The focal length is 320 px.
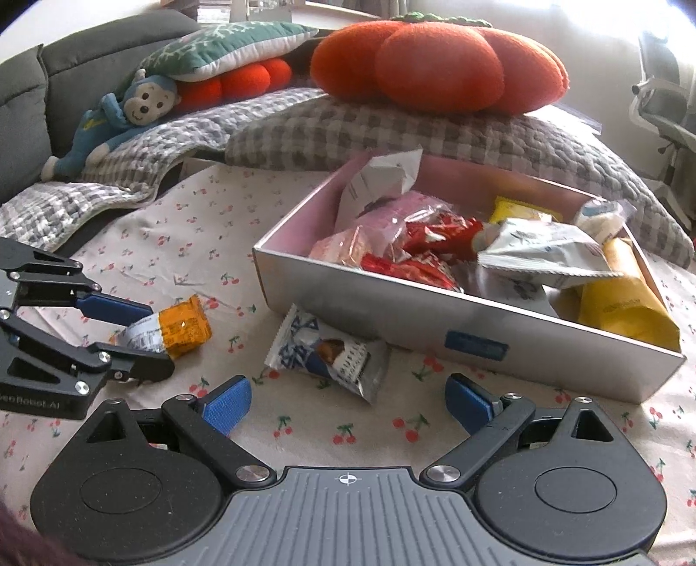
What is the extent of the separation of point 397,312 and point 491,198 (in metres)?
0.196

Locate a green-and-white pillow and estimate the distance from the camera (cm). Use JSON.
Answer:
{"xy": [235, 44], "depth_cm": 46.2}

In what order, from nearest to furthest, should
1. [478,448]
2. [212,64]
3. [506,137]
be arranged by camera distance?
[478,448], [506,137], [212,64]

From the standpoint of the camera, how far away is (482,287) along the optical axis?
17.7 centimetres

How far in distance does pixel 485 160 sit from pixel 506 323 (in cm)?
24.0

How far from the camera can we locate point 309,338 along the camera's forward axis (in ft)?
0.544

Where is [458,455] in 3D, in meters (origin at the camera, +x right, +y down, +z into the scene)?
(0.024, 0.034, 0.063)

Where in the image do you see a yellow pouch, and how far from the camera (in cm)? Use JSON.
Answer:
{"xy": [622, 301], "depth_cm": 13.4}

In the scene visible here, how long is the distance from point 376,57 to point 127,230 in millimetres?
342

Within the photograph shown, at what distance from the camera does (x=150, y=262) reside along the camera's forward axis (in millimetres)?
260

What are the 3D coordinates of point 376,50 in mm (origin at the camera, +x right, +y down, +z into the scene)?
(30, -280, 284)

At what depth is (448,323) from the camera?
5.91 inches

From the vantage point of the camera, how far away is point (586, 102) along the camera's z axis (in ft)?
4.324

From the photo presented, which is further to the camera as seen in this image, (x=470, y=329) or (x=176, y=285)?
(x=176, y=285)

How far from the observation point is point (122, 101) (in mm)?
443

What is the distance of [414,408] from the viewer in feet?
0.489

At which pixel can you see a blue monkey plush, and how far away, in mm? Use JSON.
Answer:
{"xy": [131, 105], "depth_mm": 424}

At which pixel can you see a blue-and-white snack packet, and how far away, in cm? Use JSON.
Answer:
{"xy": [326, 353], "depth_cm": 16.0}

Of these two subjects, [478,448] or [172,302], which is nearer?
[478,448]

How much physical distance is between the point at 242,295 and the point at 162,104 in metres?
0.529

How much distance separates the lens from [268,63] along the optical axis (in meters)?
0.585

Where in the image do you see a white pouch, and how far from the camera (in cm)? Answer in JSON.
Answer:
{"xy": [544, 253], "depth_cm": 14.6}
